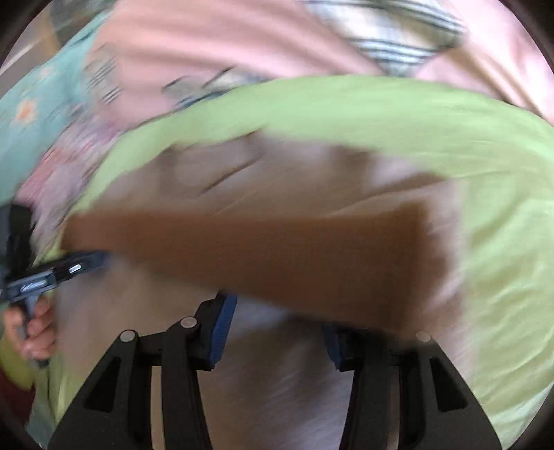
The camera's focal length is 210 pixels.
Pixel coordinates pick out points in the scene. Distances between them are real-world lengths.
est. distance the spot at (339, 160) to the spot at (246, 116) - 5.8in.
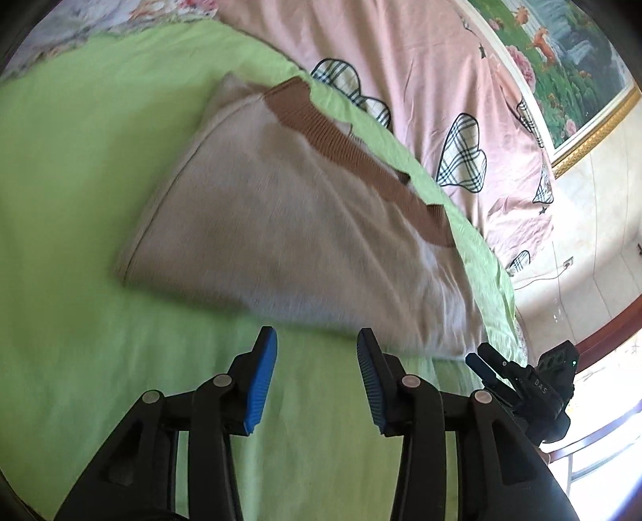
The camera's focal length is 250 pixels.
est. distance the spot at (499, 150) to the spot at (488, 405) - 26.5in.
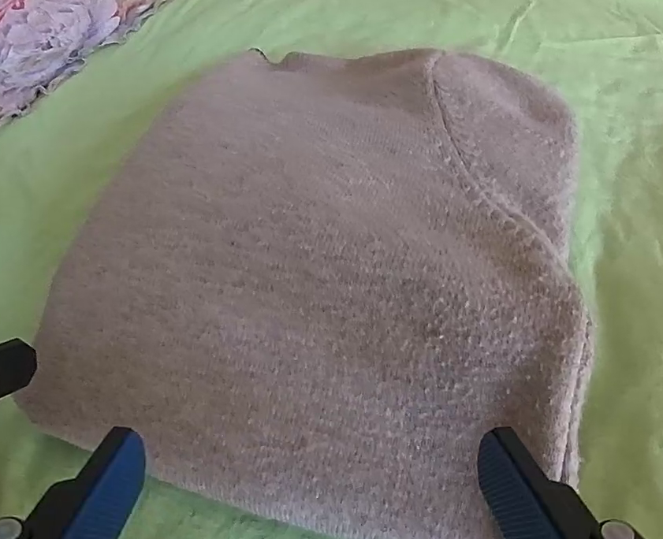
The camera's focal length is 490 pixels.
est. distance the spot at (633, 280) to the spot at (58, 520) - 9.7in.
